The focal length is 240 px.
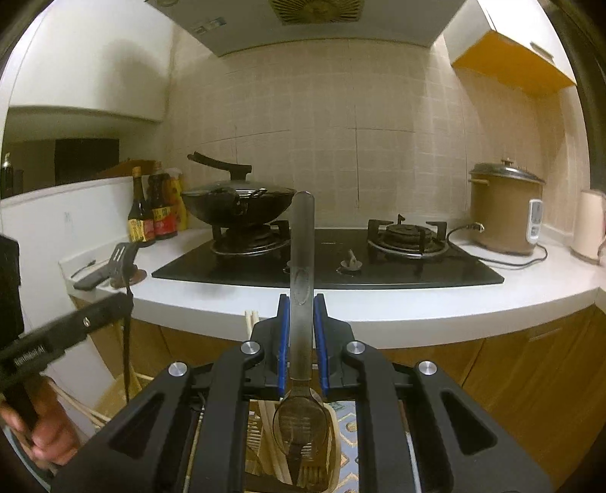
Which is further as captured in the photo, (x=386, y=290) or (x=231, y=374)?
(x=386, y=290)

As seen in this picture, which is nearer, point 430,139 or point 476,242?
point 476,242

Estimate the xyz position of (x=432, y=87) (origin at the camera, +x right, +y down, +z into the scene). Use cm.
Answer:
(50.1, -61.1, 64.4)

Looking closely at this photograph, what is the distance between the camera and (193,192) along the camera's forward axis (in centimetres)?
48.1

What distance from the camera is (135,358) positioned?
0.42m

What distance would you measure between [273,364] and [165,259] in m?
0.58

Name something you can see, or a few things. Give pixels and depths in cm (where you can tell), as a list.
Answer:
- slotted spatula (122,258)
- basket (336,452)
- white counter (379,315): 29.2 cm
- black hob (341,265): 42.0 cm
- kettle (588,224)
- lidded wok (235,205): 46.4 cm

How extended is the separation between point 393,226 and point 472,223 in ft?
0.87

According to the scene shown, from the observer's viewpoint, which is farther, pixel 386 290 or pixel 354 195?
pixel 354 195

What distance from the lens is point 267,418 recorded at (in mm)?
128

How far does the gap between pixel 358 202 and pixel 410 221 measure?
0.21 m

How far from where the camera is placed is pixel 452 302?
0.980ft

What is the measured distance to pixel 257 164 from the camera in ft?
2.73

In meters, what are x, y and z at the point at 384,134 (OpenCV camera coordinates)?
(0.294, -0.401, 0.737)

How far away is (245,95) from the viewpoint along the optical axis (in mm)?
757

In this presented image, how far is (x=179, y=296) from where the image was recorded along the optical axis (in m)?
0.35

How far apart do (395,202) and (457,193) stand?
0.27 metres

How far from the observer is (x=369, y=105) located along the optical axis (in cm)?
71.3
